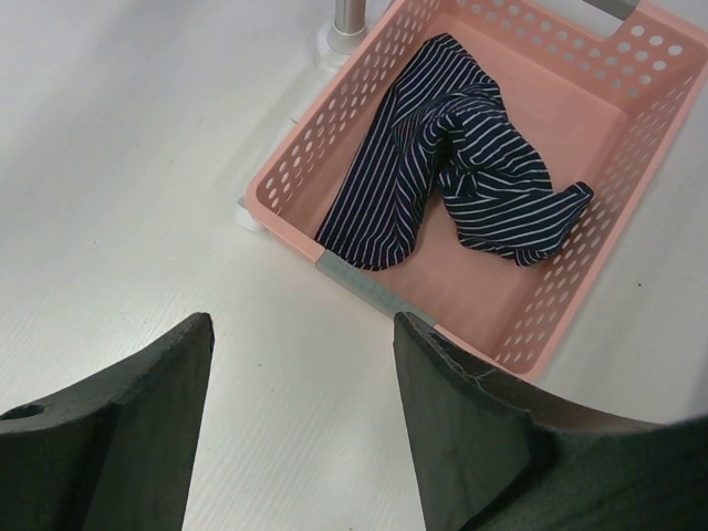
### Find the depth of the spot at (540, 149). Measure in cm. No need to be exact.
Estimated at 42 cm.

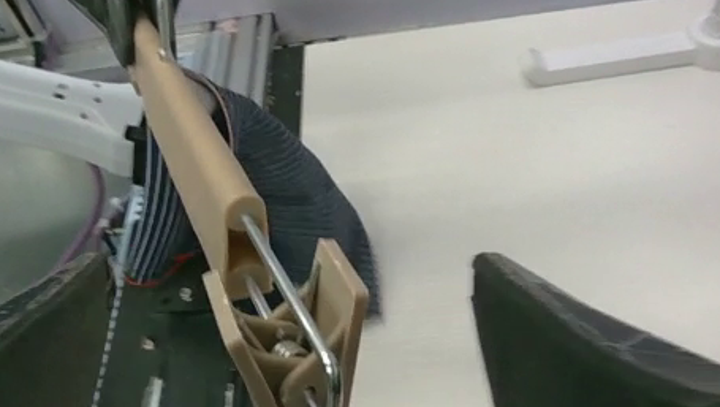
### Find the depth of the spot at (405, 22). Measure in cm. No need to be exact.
Estimated at 86 cm.

